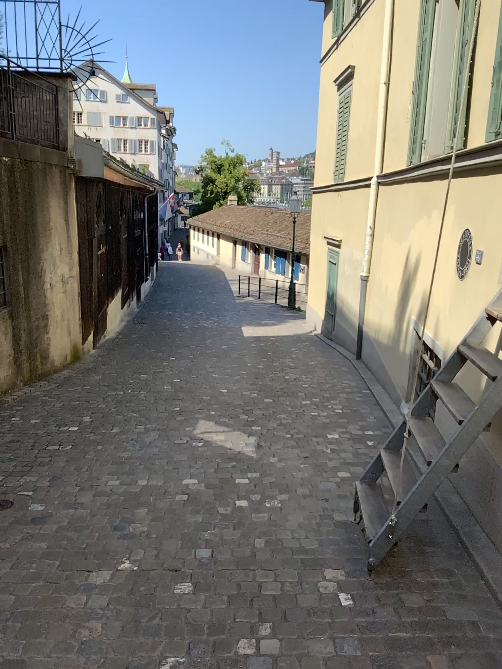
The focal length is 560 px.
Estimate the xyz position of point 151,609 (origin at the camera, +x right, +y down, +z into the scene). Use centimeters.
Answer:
(-42, 117, 236)

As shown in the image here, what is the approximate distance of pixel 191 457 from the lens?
4.23 m

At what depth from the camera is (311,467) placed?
4.02 m

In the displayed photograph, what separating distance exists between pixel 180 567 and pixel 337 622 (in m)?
0.81

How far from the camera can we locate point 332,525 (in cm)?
313

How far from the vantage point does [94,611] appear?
234 centimetres

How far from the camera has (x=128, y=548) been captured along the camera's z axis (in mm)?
2857

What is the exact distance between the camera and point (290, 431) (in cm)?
487

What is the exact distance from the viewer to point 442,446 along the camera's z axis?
8.14ft

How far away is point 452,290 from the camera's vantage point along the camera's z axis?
3.89m

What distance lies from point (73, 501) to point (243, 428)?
1.84 meters

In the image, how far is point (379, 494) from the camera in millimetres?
3104

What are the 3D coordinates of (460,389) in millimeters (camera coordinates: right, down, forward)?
(1218, 333, 3264)

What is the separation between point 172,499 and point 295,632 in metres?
1.44

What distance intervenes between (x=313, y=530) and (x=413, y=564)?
22.6 inches

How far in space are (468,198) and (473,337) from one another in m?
1.48

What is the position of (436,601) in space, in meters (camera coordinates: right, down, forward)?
(0.80, 1.17, 2.43)

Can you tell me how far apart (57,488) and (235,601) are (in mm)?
1718
